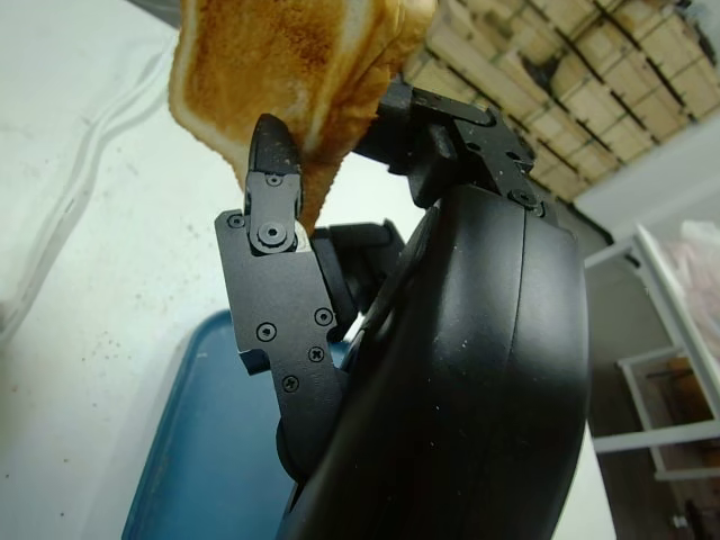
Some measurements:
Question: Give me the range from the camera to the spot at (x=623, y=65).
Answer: Around 205 cm

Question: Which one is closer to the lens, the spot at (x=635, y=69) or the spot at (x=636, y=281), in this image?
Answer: The spot at (x=635, y=69)

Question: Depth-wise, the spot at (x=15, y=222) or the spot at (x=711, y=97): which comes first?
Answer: The spot at (x=15, y=222)

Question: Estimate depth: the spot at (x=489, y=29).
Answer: Around 229 cm

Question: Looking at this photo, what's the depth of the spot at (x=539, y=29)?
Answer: Around 215 cm

